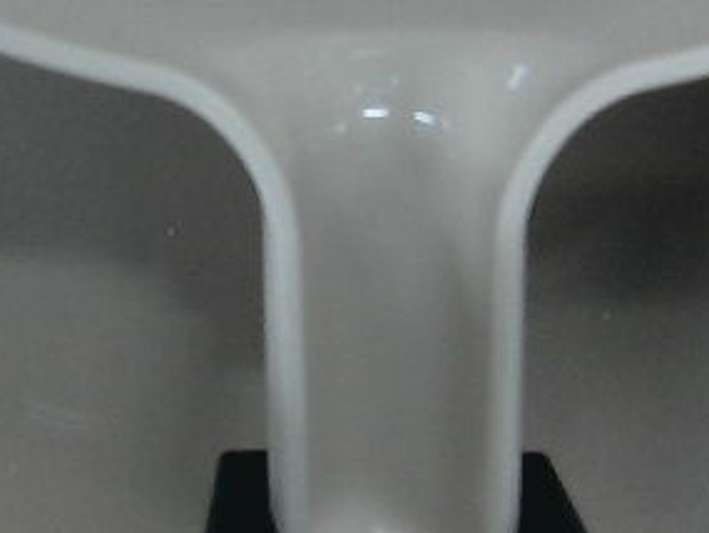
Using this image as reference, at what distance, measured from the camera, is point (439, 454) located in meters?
0.16

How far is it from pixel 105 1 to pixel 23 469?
0.333 ft

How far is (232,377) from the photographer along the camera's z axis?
0.699 feet

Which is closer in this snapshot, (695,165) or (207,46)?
(207,46)

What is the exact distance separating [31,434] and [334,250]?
9.0cm

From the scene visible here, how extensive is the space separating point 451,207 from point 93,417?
9.1 cm

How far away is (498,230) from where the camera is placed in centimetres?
15.7

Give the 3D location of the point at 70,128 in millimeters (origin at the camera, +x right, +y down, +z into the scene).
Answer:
(-51, -25, 204)

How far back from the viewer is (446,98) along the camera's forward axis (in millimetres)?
161

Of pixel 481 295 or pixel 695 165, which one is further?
pixel 695 165

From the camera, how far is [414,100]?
0.530 feet

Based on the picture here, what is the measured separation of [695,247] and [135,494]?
0.372 ft

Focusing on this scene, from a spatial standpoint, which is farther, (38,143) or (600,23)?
(38,143)

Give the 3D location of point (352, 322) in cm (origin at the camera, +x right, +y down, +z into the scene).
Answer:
(0.0, 0.8, 16.1)

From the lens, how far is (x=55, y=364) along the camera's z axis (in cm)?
21.4

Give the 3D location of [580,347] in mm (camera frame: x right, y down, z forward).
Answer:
(40, 15, 209)

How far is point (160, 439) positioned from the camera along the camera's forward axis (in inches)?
8.51

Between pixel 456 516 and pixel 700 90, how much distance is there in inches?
3.51

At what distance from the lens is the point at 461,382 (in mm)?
164

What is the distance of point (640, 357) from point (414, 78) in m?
0.08

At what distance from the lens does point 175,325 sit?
0.689 feet
